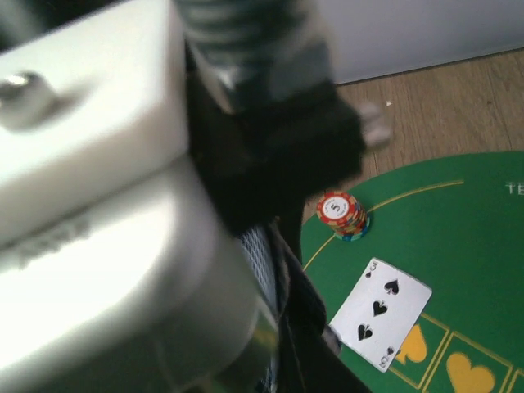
the spade card at pixel 382,307 estimated length ... 9 centimeters
depth to the spade card at pixel 382,307 ... 30 centimeters
